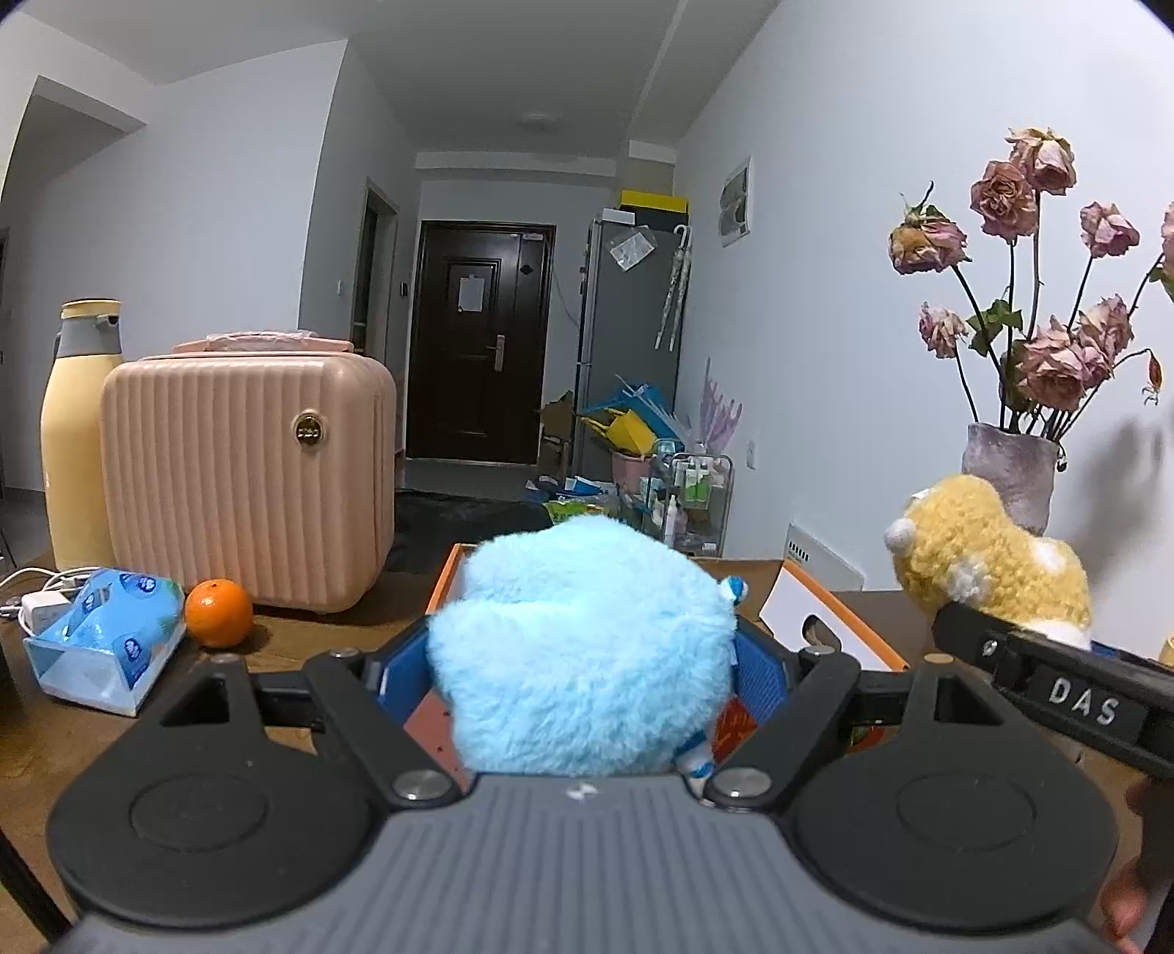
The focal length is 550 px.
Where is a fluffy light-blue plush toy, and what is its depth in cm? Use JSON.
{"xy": [585, 647], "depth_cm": 12.0}
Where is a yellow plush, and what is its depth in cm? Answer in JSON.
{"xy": [955, 544], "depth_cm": 16.8}
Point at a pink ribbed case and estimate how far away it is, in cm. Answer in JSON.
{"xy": [246, 468], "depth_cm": 41.4}
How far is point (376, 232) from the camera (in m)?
3.620
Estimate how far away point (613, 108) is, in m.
3.048
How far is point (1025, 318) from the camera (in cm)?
63.7
